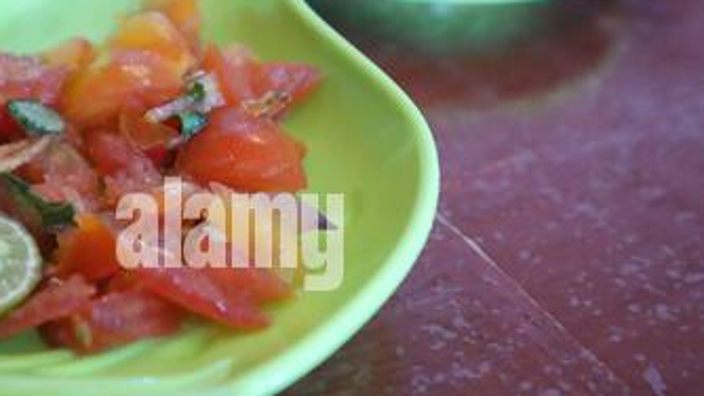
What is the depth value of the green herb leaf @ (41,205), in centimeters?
33.1 centimeters.
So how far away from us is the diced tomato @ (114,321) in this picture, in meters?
0.310 meters.
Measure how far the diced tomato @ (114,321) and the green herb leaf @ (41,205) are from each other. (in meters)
0.035 meters.
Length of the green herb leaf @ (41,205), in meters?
0.018 meters.
